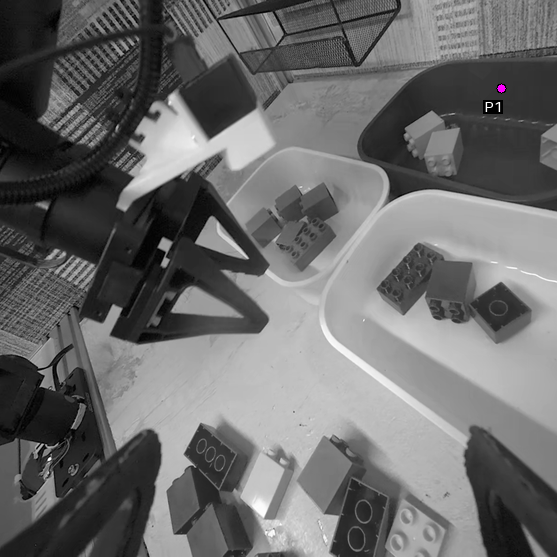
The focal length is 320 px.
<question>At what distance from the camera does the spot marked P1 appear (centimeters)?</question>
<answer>~35.4 cm</answer>
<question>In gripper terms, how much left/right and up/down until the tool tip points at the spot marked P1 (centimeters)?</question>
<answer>21.6 cm to the right, 9.9 cm up</answer>
